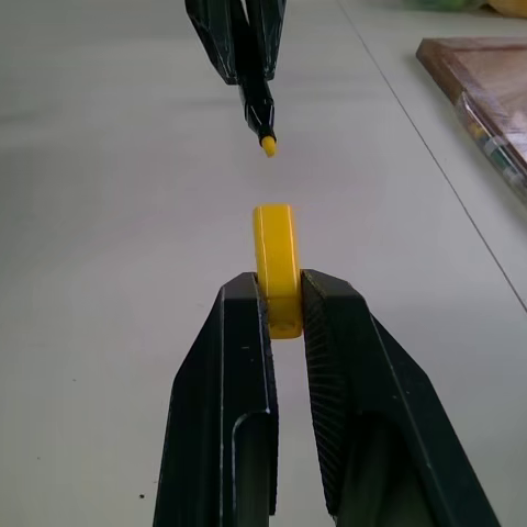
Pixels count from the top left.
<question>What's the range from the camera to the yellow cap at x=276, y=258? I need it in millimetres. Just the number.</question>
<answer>98</answer>
